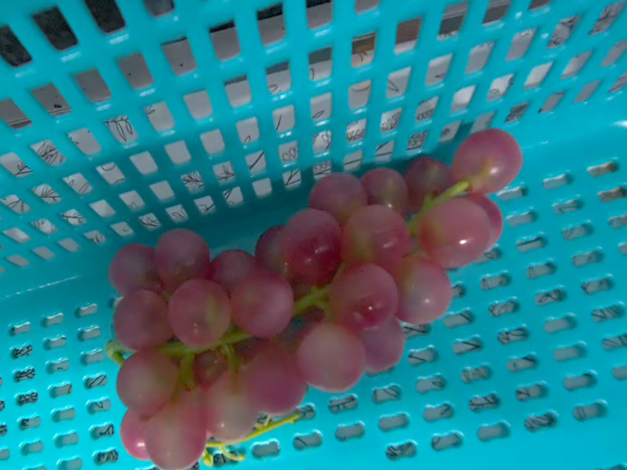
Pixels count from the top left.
the surface at (585, 45) distance from lens ... 0.14 meters.
the surface at (498, 343) distance from lens ... 0.15 meters.
the surface at (65, 431) distance from lens ... 0.13 meters.
